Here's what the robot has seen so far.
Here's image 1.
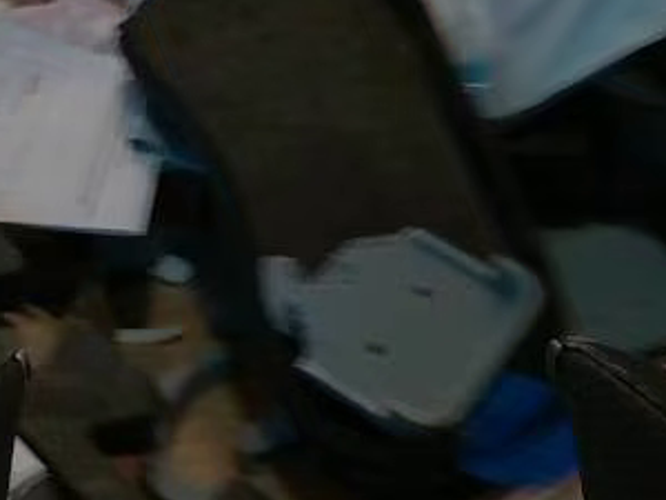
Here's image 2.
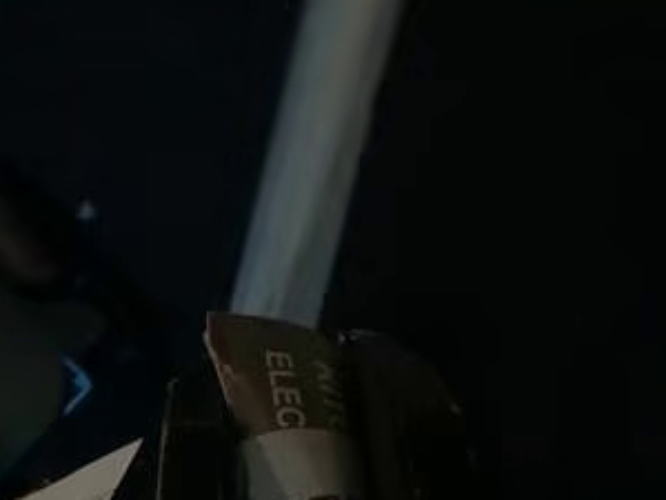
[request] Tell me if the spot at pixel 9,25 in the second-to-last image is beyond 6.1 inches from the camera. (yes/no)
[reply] yes
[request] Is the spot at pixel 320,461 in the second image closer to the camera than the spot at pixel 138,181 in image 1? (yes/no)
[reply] yes
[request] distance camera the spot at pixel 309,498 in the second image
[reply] 3.2 inches
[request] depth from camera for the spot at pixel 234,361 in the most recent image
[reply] 3.7 inches
